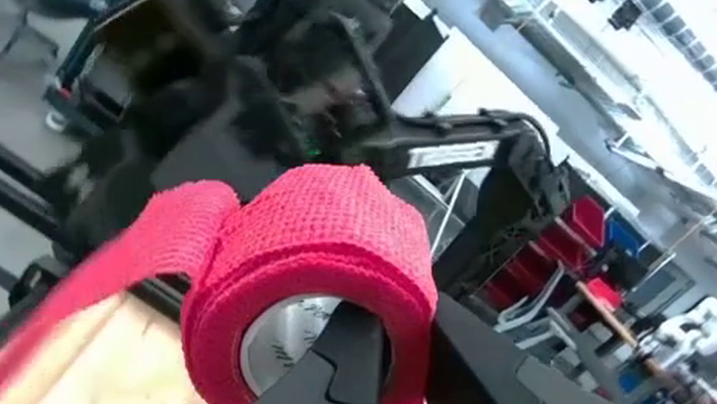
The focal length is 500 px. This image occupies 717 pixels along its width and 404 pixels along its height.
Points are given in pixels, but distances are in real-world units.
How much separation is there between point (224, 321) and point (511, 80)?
4923mm

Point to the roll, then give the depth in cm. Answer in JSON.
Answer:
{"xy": [307, 278], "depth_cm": 8.8}

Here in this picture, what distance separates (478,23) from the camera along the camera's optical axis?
15.270 feet

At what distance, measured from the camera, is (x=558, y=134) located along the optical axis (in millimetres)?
4782

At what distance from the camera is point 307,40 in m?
0.258

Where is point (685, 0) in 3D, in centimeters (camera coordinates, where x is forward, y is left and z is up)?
(357.1, -231.1, 142.0)

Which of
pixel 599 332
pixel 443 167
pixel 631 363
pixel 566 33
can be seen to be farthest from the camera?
pixel 566 33

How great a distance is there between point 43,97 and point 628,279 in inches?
169.30

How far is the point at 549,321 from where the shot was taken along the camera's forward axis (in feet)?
11.389

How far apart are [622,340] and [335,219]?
4.102 metres

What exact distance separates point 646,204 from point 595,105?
3.519 feet

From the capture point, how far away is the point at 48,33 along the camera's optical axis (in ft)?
8.958

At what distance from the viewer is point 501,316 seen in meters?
3.629

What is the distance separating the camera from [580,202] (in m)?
4.445

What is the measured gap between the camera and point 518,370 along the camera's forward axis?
6.9 centimetres

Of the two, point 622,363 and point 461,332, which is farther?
point 622,363

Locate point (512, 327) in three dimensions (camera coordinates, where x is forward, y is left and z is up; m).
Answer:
(3.445, -1.076, -0.882)

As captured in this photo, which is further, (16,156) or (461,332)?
(16,156)
